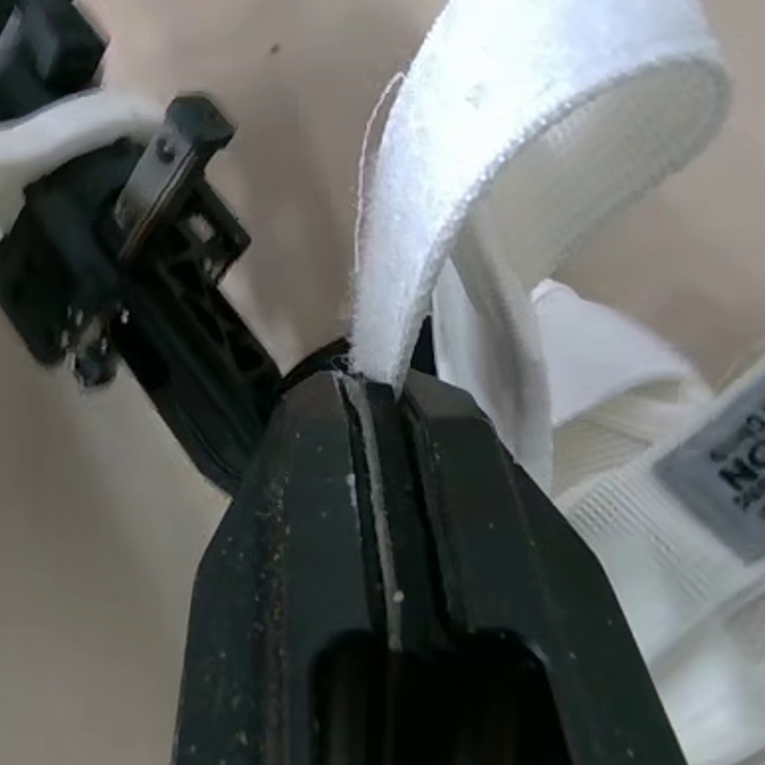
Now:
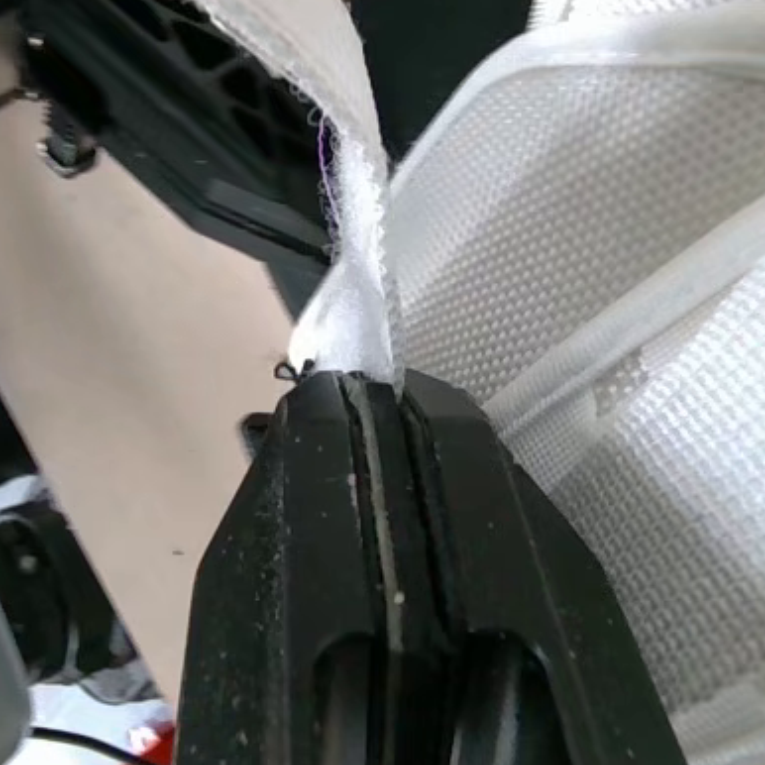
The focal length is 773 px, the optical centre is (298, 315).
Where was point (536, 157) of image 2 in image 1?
hidden
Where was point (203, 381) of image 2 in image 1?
[158, 608]
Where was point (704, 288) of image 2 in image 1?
hidden
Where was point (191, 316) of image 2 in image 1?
[160, 548]
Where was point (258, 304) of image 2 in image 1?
hidden
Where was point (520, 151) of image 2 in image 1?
hidden
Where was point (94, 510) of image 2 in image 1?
[9, 727]
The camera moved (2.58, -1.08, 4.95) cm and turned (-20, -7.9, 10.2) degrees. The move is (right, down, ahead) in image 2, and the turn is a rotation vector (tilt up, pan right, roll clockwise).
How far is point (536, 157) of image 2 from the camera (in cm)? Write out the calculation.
Same point in image 1: hidden, so can't triangulate
Depth by eye ≈ 9.7 cm
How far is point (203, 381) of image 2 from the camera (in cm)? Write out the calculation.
Same point in image 1: (158, 608)
Lens distortion: small
Corrected for the turn = (158, 608) rotated by (20, 7.9, -10.2) degrees = (299, 334)
Shift in x = 299 - 203 = 96 px
Pixels from centre = 299 - 298 = 1 px
Depth = (focal length * move right - pixels from centre * move ahead) / shift = (773 * 2.58 - 1 * 4.95) / 96 = (1994.34 - 4.95) / 96 = 1989.39 / 96 = 20.7 cm
